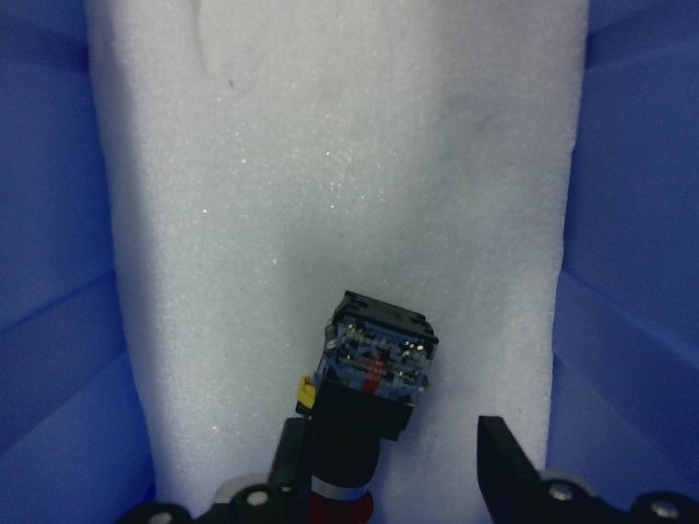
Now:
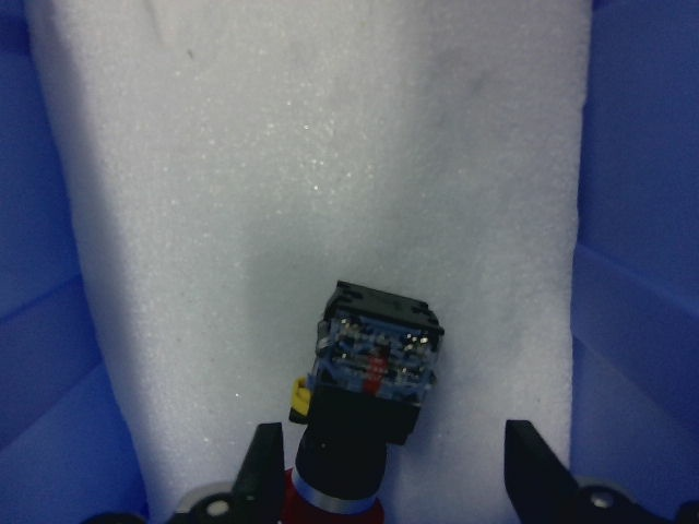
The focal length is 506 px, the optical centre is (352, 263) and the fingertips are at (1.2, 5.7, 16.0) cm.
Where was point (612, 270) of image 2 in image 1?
[590, 296]
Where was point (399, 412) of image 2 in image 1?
[393, 410]
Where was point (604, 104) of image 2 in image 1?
[592, 150]
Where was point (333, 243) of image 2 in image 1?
[344, 257]
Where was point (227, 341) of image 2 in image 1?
[242, 338]
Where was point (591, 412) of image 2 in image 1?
[567, 424]
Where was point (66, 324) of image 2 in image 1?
[97, 315]
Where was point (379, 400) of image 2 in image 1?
[377, 399]
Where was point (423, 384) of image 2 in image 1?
[417, 387]
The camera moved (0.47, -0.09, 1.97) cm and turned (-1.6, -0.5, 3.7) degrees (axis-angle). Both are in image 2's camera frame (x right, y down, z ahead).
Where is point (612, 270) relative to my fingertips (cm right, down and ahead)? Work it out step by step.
Match in image 1: (590, 296)
Lens distortion: small
Corrected for the turn = (590, 296) rotated by (1.6, 0.5, -3.7) degrees = (596, 266)
Shift in x = 596 - 612 = -16 px
Pixels from centre = 596 - 352 = 244 px
Depth = (focal length * move right - pixels from centre * move ahead) / shift = (506 * 0.47 - 244 * 1.97) / (-16) = (237.82 - 480.68) / (-16) = -242.86 / (-16) = 15.2 cm
Right of the camera = (x - centre x) * depth / focal length = (612 - 352) * 15.2 / 506 = 7.8 cm
Down from the camera = (y - centre y) * depth / focal length = (270 - 263) * 15.2 / 506 = 0.2 cm
From the fingertips = (right, down, depth) - fingertips = (7.8, 0.2, 15.2) - (1.2, 5.7, 16.0) = (6.6, -5.5, -0.8) cm
Between the fingers? no
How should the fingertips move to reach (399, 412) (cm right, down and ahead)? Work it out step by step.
Match in image 1: (393, 410)
Lens distortion: small
Corrected for the turn = (393, 410) rotated by (1.6, 0.5, -3.7) degrees = (406, 392)
Shift in y = 392 - 412 = -20 px
Pixels from centre = 392 - 263 = 129 px
Depth = (focal length * move down - pixels from centre * move ahead) / shift = (506 * (-0.09) - 129 * 1.97) / (-20) = (-45.54 - 254.13) / (-20) = -299.67 / (-20) = 15.0 cm
Right of the camera = (x - centre x) * depth / focal length = (399 - 352) * 15.0 / 506 = 1.4 cm
Down from the camera = (y - centre y) * depth / focal length = (412 - 263) * 15.0 / 506 = 4.4 cm
From the fingertips = (right, down, depth) - fingertips = (1.4, 4.4, 15.0) - (1.2, 5.7, 16.0) = (0.2, -1.3, -1.0) cm
Between the fingers? maybe
